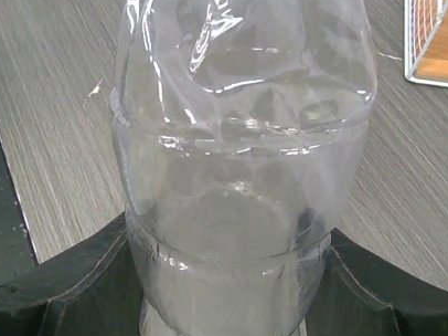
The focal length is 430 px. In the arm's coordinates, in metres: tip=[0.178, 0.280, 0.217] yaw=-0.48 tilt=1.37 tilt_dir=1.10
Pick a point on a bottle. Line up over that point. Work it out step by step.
Bottle: at (245, 86)
Spot straight below the gripper: (225, 215)
Offset right in the image ~ 0.008 m
Offset up in the image ~ -0.007 m, ignoring height (the point only appears above the landing spot because of the viewpoint)
Image right, in the arm's axes = (cos(yaw), sin(yaw)) = (cos(-0.48), sin(-0.48)) = (0.887, -0.462)
Image up, in the arm's axes = (-sin(yaw), cos(yaw)) = (0.462, 0.887)
Move = offset right * image right + offset up * image up = 0.008 * (0.887, -0.462) + (-0.007) * (0.462, 0.887) = (0.004, -0.010) m
Target = tip + move = (0.178, 0.280) + (0.004, -0.010) = (0.182, 0.270) m
Distance to move = sqrt(0.004**2 + (-0.010)**2) = 0.011 m
Lined up before the move (within 0.02 m)? 0.011 < 0.02, so yes
